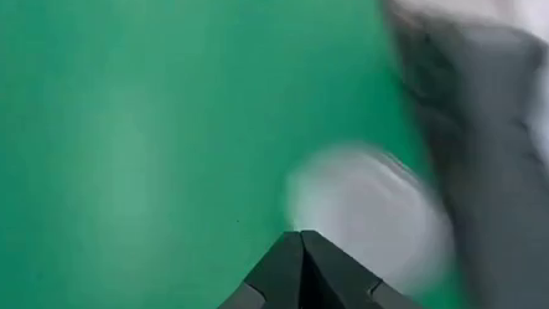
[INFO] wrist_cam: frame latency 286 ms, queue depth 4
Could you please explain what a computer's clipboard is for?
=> It temporarily holds copied or cut data so that it can be pasted elsewhere.
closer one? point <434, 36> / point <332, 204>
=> point <332, 204>
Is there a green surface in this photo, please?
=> Yes, there is.
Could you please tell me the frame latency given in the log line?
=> The frame latency is 286 ms.
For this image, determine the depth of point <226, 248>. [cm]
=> 24.6
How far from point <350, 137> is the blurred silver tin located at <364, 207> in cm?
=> 5.7
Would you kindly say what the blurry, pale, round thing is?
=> It looks like a round can or lid, though it is too blurry to be certain.
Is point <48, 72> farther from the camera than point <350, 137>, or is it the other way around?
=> point <350, 137>
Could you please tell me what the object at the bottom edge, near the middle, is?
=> A dark gripper
